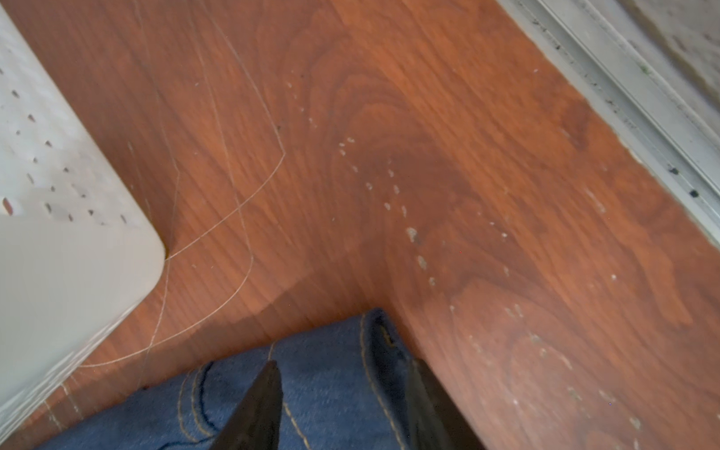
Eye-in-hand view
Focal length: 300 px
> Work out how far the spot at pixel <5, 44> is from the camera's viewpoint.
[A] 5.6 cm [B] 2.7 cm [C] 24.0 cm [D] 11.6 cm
[D] 11.6 cm
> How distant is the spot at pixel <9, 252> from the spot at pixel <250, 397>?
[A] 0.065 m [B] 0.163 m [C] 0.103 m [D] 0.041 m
[A] 0.065 m
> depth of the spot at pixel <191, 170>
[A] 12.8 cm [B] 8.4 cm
[A] 12.8 cm
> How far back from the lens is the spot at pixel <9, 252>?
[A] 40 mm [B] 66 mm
[B] 66 mm
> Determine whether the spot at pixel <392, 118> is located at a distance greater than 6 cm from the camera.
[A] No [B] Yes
[B] Yes
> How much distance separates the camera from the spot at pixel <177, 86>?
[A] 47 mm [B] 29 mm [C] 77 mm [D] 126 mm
[D] 126 mm
